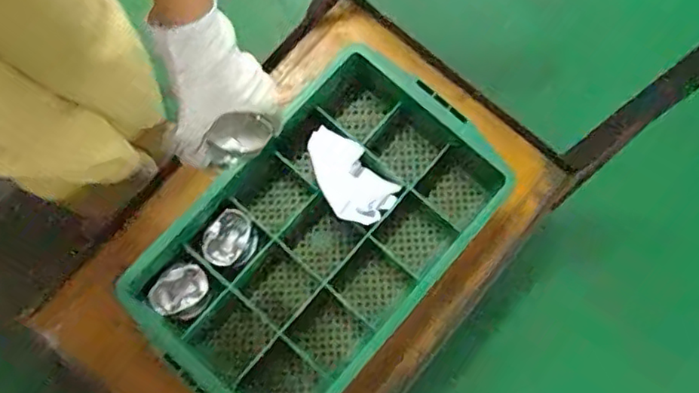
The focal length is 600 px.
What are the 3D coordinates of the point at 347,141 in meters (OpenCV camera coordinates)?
(-0.003, -0.083, 0.908)

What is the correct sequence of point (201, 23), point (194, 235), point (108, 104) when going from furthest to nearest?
point (194, 235) → point (108, 104) → point (201, 23)

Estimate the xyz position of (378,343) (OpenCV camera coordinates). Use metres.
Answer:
(0.044, 0.220, 0.899)

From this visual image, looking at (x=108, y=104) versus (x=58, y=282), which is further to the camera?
(x=58, y=282)

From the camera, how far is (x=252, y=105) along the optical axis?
545mm

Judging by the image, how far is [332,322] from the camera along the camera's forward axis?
90.6 cm

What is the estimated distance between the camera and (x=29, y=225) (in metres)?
0.99

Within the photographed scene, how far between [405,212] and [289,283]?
8.21 inches

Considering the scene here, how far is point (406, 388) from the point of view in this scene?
3.470 feet

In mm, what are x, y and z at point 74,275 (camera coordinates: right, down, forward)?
(-466, 134, 1006)

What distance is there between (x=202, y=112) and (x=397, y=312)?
0.51 m

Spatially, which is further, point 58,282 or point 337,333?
point 58,282

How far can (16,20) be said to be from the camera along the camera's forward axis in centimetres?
62.0

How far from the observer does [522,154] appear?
1007mm

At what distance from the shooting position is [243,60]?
53.1 cm

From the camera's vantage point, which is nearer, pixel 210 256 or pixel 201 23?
pixel 201 23

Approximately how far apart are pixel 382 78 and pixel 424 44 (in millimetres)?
126

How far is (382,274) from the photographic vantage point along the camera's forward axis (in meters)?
0.92

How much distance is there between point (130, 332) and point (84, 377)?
0.326 ft

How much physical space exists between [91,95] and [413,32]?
0.55 metres

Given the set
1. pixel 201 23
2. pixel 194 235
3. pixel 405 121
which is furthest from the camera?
pixel 405 121

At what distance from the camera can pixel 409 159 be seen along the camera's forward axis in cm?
96.6

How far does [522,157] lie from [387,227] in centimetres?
26.7
